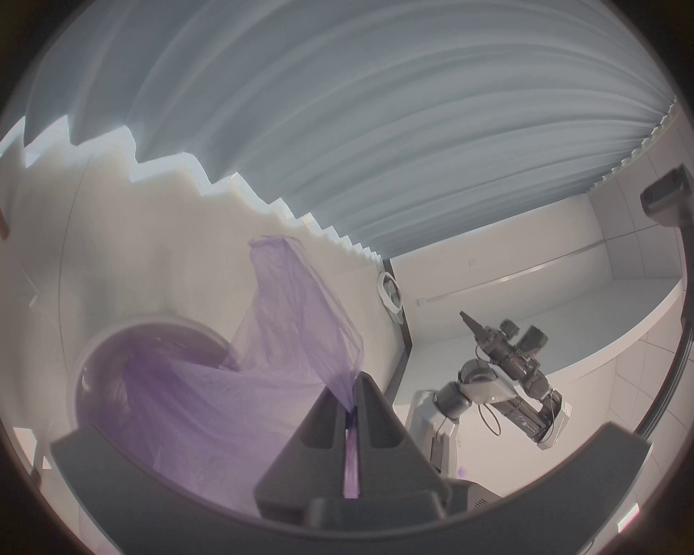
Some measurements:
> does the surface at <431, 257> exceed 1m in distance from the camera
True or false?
True.
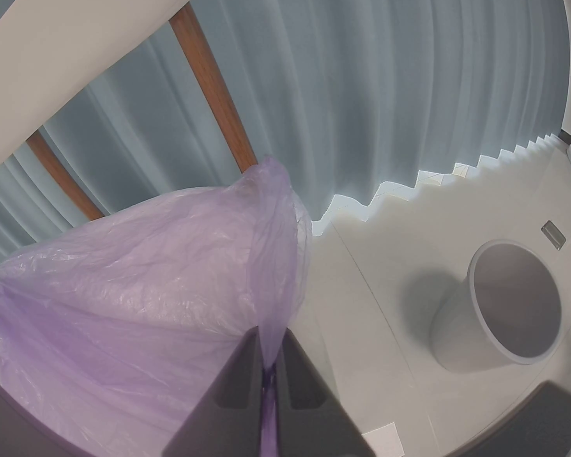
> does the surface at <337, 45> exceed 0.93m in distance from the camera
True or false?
False.
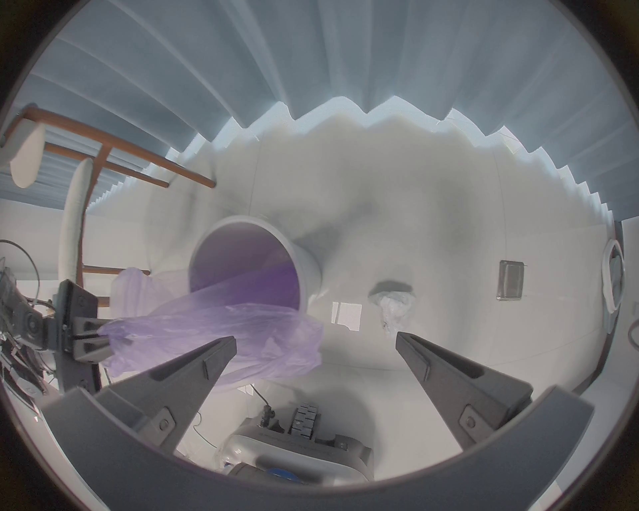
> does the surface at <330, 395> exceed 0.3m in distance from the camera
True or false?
True.
